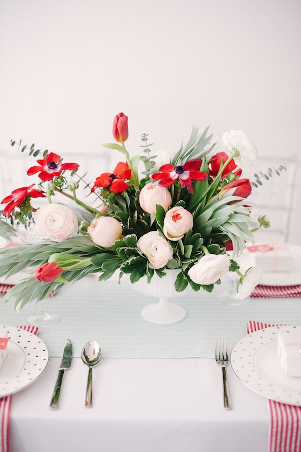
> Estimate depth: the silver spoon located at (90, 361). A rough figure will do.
170 centimetres
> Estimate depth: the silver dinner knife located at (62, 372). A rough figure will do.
165 centimetres
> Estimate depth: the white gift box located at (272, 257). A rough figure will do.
224 centimetres
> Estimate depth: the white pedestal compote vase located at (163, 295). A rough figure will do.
186 centimetres
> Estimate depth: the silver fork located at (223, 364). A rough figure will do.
170 centimetres
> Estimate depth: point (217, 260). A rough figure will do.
161 centimetres
